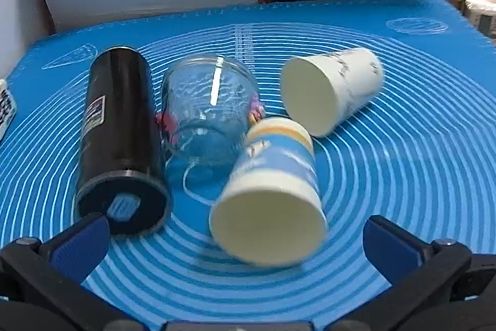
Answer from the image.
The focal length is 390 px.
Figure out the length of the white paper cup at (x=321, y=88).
9.3 centimetres

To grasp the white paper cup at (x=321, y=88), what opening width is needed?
5.8 centimetres

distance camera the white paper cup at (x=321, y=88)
30.3 centimetres

